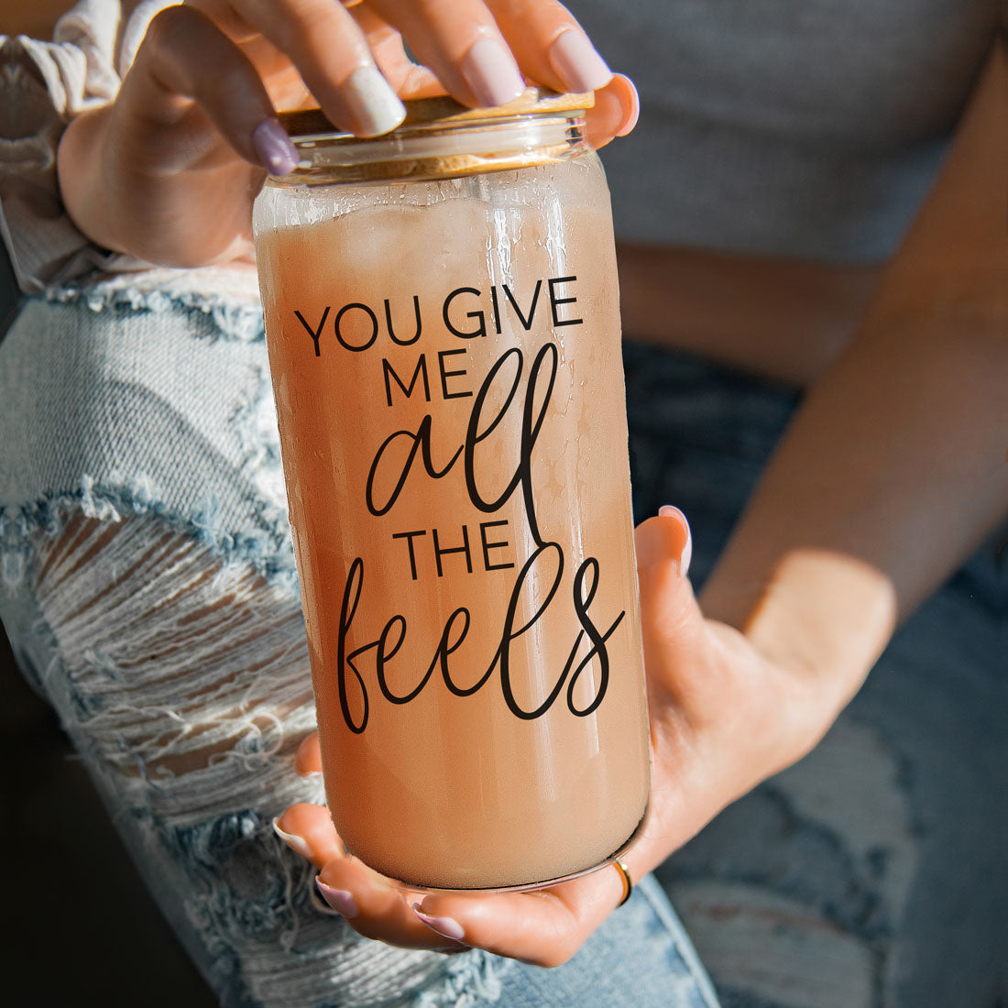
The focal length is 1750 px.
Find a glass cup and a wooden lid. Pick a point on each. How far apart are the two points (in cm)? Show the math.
Glass cup: at (460, 491), depth ≈ 36.8 cm
Wooden lid: at (449, 112), depth ≈ 34.5 cm
Difference across the image ≈ 7.4 cm
Depth difference = 36.8 - 34.5 = 2.3 cm
Total distance = sqrt(difference across the image^2 + depth difference^2) = sqrt(7.4^2 + 2.3^2) = 7.7 cm
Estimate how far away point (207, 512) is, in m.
0.46
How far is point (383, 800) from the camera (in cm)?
39.1
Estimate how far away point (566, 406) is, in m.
0.37
